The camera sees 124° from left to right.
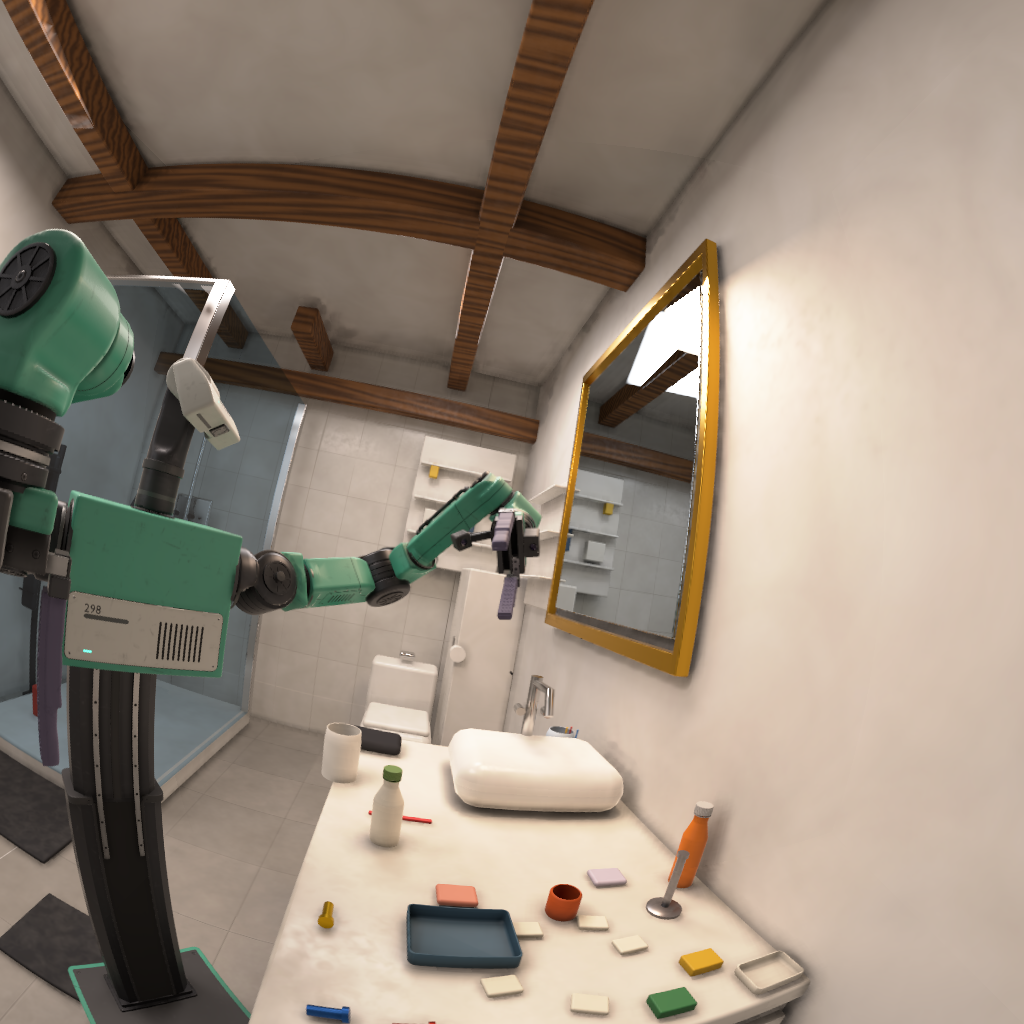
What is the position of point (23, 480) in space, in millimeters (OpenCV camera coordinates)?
(-223, -14, 133)

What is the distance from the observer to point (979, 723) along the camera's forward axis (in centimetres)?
32.2

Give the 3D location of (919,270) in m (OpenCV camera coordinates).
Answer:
(0.656, -0.389, 0.489)

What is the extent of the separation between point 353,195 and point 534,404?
2.312 m

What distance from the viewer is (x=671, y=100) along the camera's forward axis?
1077 millimetres

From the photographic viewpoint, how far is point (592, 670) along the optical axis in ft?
5.151

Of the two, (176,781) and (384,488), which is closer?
(176,781)

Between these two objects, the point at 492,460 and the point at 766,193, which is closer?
the point at 766,193

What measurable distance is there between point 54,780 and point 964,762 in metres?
2.884

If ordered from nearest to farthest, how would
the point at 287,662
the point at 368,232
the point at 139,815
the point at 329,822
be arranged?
the point at 139,815 < the point at 329,822 < the point at 368,232 < the point at 287,662

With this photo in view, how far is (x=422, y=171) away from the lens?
1.609 metres

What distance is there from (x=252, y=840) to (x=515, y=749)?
1.503 meters

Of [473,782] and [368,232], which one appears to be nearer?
[473,782]

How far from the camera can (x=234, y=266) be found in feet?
7.773

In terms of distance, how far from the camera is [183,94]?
1.035 metres

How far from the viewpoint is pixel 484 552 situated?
3283 mm

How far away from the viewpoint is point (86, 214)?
4.712 feet

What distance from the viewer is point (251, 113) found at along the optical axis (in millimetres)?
1221

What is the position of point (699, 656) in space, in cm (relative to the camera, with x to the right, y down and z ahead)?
(42.6, 32.8, 98.4)

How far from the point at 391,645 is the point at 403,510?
990 millimetres

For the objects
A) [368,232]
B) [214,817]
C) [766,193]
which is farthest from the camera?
[368,232]

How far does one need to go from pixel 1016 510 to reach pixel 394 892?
105.3cm

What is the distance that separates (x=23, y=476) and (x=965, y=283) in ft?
3.197
